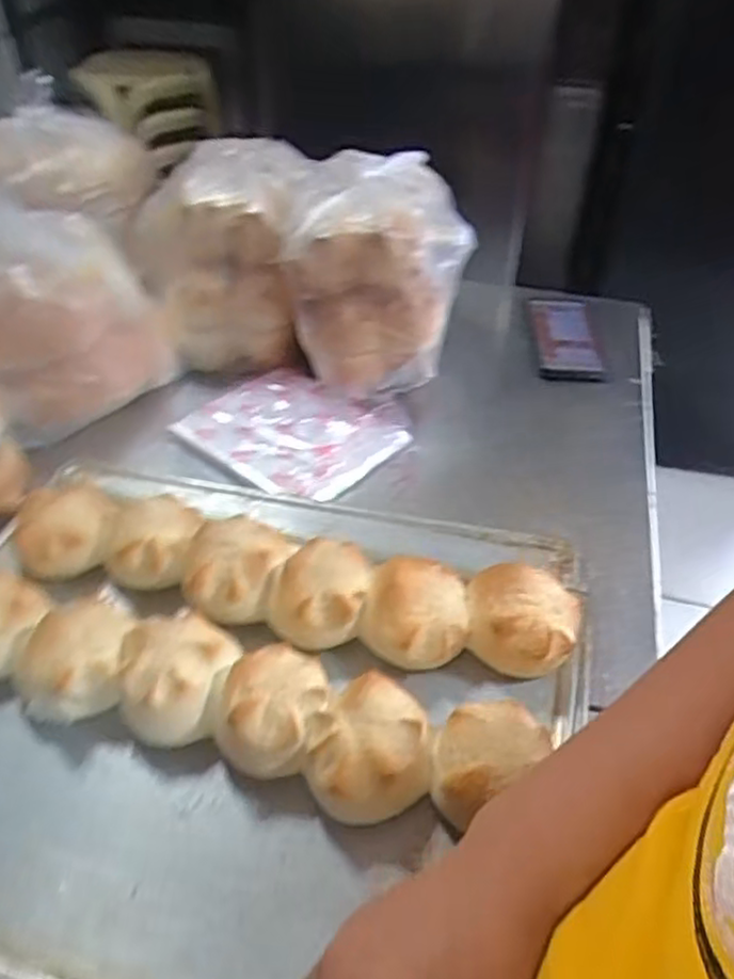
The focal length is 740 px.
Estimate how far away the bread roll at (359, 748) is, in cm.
44.3
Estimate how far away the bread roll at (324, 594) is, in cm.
52.8
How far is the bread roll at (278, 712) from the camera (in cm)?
46.0
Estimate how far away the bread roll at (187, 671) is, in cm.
47.6
